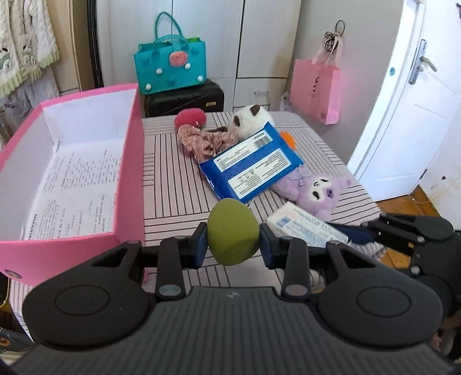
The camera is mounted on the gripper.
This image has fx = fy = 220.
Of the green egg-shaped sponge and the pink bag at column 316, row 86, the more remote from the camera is the pink bag.
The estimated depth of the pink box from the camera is 30 centimetres.
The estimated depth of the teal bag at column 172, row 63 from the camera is 75 centimetres.
